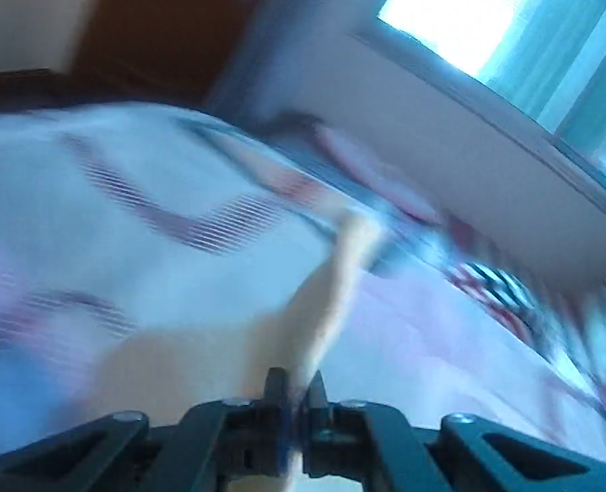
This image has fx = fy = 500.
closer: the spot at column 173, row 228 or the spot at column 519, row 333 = spot at column 173, row 228
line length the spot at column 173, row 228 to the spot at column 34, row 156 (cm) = 10.8
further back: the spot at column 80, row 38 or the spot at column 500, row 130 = spot at column 80, row 38
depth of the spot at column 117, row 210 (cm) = 31.0
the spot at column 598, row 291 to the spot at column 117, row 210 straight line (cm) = 200.1
